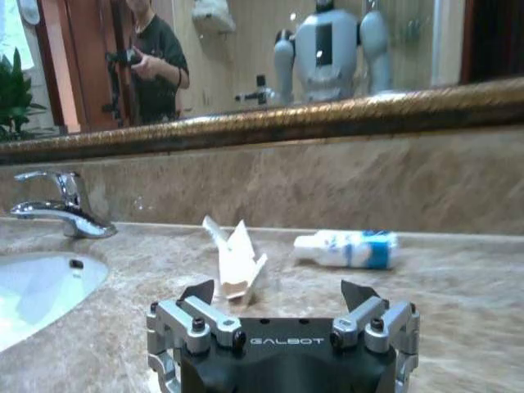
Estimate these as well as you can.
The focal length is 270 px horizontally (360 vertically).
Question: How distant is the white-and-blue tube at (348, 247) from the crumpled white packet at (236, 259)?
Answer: about 6.2 in

